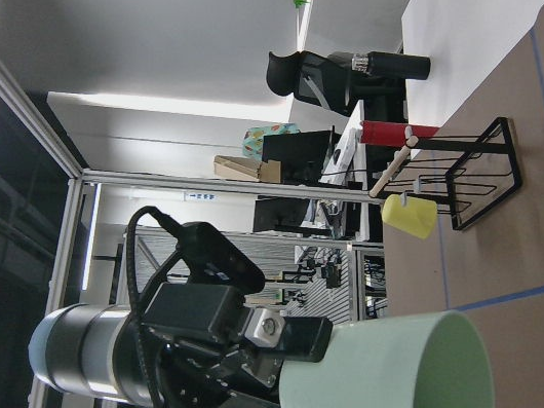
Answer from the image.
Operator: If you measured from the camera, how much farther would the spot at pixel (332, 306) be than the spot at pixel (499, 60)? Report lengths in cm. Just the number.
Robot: 133.5
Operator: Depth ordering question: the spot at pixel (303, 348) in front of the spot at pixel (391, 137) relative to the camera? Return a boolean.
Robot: true
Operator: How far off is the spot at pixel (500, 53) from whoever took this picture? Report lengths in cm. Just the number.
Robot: 101.5
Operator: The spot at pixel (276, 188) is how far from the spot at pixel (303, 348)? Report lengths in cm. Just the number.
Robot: 122.2
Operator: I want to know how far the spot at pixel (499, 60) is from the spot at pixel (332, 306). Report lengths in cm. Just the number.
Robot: 158.2
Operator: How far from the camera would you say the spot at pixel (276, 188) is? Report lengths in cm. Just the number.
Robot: 145.6
